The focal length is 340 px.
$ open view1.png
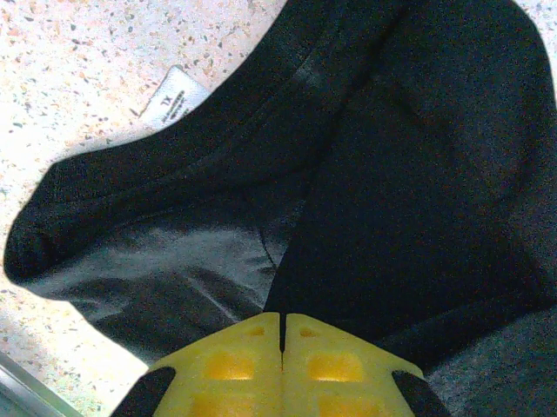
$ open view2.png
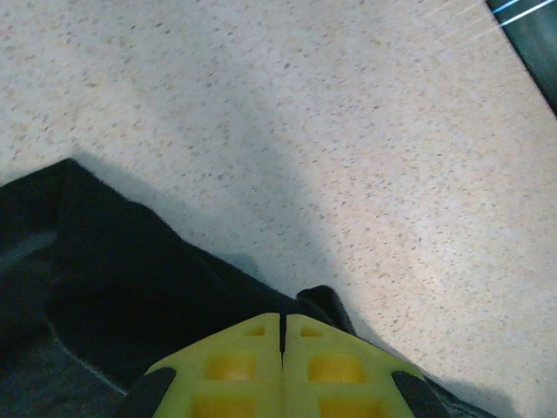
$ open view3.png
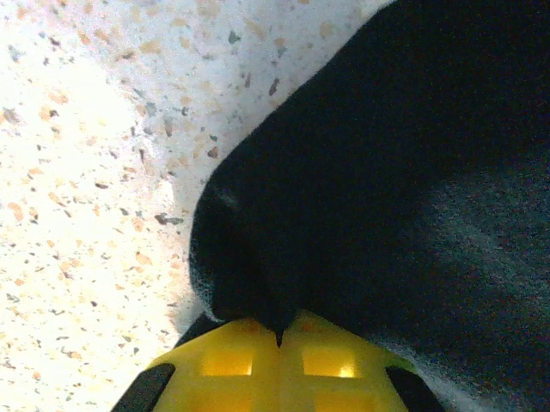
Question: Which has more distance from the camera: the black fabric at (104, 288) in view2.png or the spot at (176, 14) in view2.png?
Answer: The spot at (176, 14) in view2.png

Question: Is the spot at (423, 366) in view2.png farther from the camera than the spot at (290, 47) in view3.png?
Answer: Yes

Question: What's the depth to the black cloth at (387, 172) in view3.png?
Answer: 0.072 m

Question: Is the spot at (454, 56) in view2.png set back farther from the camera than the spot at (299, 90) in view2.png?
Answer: Yes

